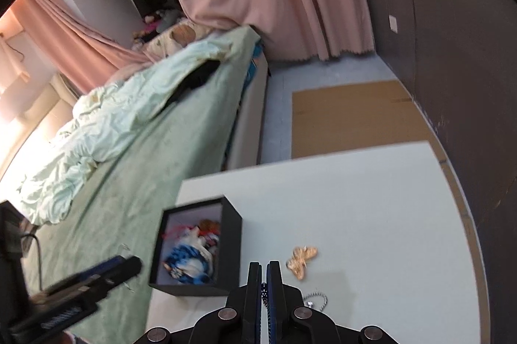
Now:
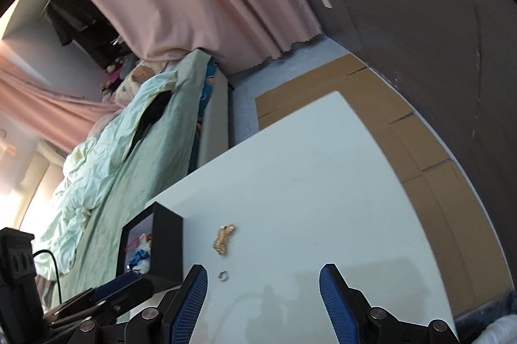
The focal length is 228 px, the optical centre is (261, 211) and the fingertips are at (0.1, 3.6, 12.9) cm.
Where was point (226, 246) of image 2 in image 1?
[305, 270]
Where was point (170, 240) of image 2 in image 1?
[231, 244]
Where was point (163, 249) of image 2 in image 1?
[224, 254]
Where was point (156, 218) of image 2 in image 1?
[224, 216]
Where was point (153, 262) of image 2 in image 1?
[216, 270]
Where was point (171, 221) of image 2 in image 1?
[234, 222]
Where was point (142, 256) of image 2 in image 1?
[191, 255]
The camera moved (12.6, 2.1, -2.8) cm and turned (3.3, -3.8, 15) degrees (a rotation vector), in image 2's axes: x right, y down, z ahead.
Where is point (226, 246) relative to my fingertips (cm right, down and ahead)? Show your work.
Same point in image 1: (305, 270)
Lens distortion: small
Corrected for the turn = (305, 270) rotated by (-3.3, 3.8, -15) degrees = (338, 269)
Parallax in x = 338 - 226 = 112 px
Pixels from centre = 338 - 261 = 77 px
Depth = (focal length · move right - pixels from centre · move ahead) / parallax = (228 · 12.6 - 77 · (-2.8)) / 112 = (2872.8 - (-215.6)) / 112 = 3088.4 / 112 = 27.6 cm
Right of the camera ≈ -4.4 cm
Down from the camera ≈ 4.4 cm
From the fingertips = (right, down, depth) - fingertips = (-4.4, 4.4, 27.6) - (0.1, 3.6, 12.9) = (-4.5, 0.8, 14.7) cm
Is that point where the fingertips would close? no
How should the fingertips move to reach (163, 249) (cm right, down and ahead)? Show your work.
Same point in image 1: (224, 254)
Lens distortion: too large to triangulate
Depth by eye ≈ 28.2 cm
Right of the camera ≈ -13.3 cm
Down from the camera ≈ 5.1 cm
From the fingertips = (right, down, depth) - fingertips = (-13.3, 5.1, 28.2) - (0.1, 3.6, 12.9) = (-13.4, 1.5, 15.3) cm
Is that point where the fingertips would close? no
